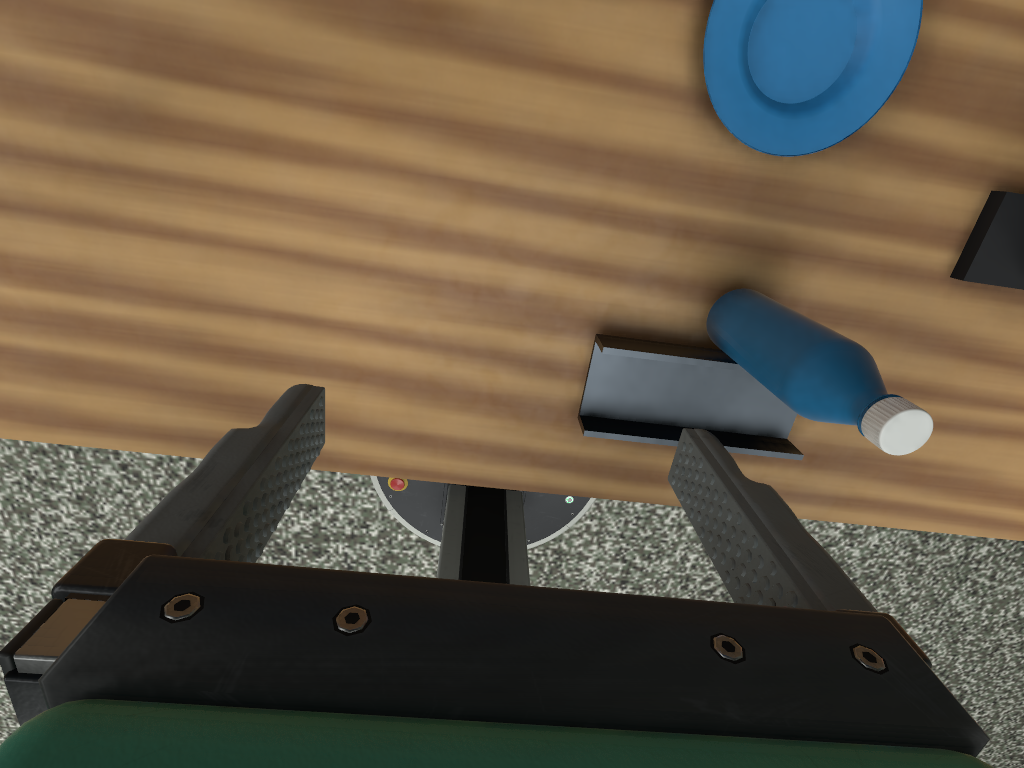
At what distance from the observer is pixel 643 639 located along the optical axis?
70 mm

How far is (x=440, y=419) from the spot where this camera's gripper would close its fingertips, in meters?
0.364

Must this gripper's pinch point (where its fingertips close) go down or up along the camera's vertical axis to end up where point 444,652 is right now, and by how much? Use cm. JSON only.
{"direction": "down", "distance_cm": 1.7}

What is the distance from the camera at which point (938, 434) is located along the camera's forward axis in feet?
1.797

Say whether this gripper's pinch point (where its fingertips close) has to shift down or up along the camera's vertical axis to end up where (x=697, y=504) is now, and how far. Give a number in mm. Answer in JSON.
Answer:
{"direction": "down", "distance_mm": 19}

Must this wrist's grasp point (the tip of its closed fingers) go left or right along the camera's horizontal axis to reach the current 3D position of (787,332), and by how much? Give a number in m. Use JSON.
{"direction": "right", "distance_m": 0.200}

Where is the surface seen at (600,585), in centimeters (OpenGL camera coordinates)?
(29.9, -68.0, -174.8)

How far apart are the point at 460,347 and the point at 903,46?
0.419 meters

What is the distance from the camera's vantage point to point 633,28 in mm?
392

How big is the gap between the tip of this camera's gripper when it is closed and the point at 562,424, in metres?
0.369

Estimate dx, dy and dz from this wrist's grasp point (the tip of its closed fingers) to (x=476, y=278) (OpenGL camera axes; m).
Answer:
(-0.030, 0.111, -0.301)

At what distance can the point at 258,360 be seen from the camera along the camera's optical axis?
0.489 meters

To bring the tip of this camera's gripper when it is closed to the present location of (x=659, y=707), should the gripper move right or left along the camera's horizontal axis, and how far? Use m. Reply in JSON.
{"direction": "right", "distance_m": 0.020}

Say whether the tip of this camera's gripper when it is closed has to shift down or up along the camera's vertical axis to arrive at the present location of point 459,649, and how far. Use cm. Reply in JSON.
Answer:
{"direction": "down", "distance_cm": 1.7}

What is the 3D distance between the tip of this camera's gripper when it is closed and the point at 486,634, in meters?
0.098

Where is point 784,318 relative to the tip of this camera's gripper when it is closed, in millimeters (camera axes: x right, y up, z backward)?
(207, 65, -226)

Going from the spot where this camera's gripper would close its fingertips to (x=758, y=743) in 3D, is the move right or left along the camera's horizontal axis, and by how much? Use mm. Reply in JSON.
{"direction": "right", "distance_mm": 30}

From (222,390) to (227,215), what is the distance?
16.6cm

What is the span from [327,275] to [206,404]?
0.603 feet

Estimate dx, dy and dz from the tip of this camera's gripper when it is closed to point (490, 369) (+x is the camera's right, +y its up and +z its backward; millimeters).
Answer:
(-19, 30, -337)
